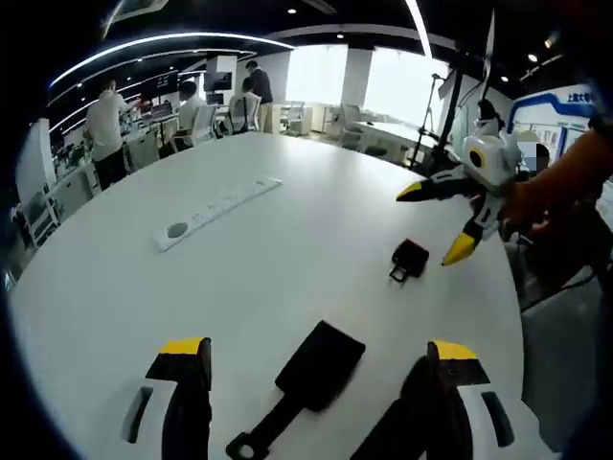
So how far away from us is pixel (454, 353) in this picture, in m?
~0.073 m.
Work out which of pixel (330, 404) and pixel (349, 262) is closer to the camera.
Pixel (330, 404).
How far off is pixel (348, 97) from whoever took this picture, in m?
~3.679 m.
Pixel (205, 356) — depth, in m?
~0.081 m.
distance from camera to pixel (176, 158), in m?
~0.583 m.
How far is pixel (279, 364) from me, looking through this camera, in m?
~0.166 m.
